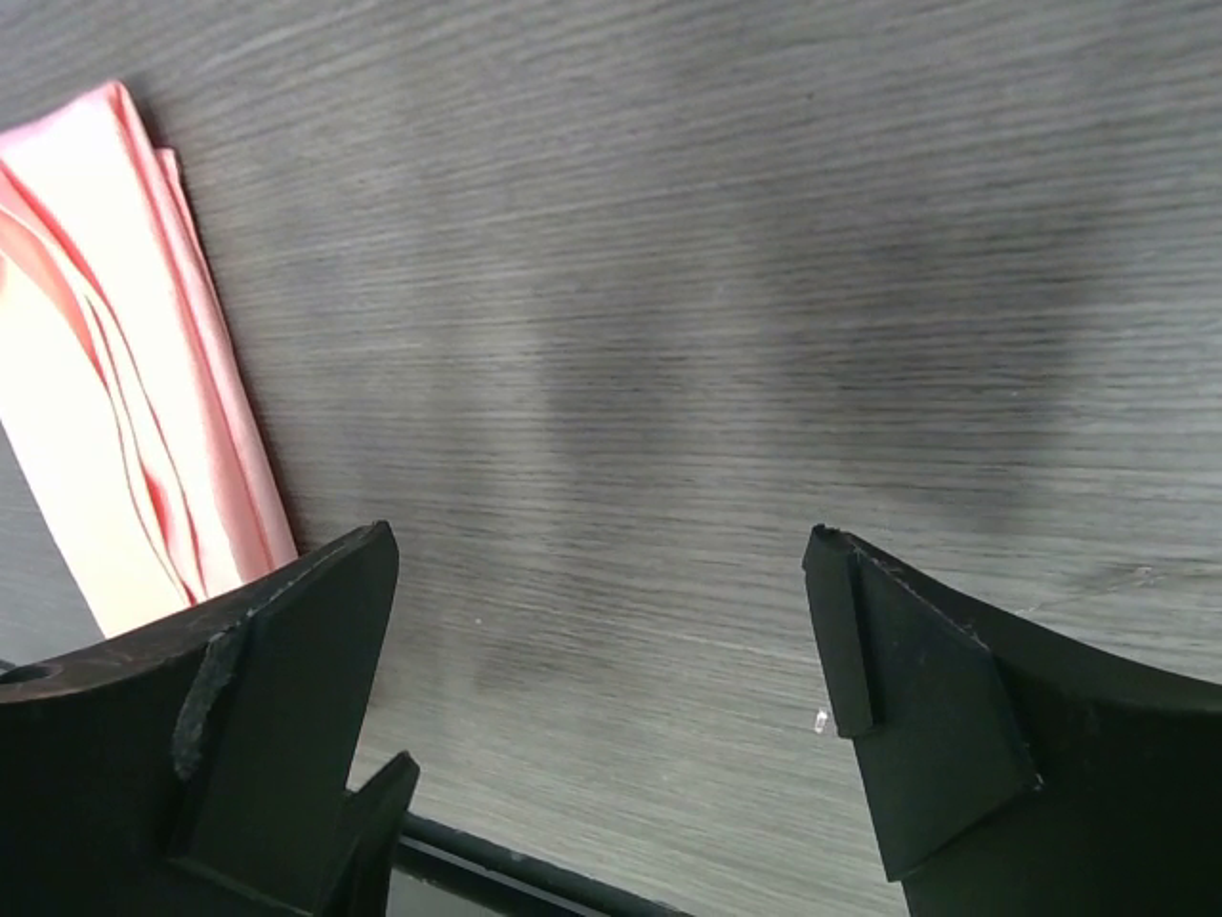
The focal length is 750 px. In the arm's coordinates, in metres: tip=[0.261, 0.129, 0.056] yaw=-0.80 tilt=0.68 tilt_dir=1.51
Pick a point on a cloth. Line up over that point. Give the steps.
Cloth: at (125, 409)
Where the gripper would land: (688, 470)
Gap right in the image: about -0.230 m
Gap up in the image: about -0.020 m, after correcting for the viewing angle (in raw pixels, the point is above the landing spot)
Image right, in the arm's axes = (cos(yaw), sin(yaw)) = (cos(-0.80), sin(-0.80)) = (0.697, -0.717)
Image up, in the arm's axes = (-sin(yaw), cos(yaw)) = (0.717, 0.697)
Move = gap right * image right + gap up * image up = -0.230 * (0.697, -0.717) + (-0.020) * (0.717, 0.697) = (-0.175, 0.151) m
Target = tip + move = (0.261, 0.129) + (-0.175, 0.151) = (0.086, 0.280) m
Distance to move = sqrt((-0.175)^2 + 0.151^2) = 0.231 m
Lined up before the move (within 0.02 m)? 0.231 >= 0.02, so no
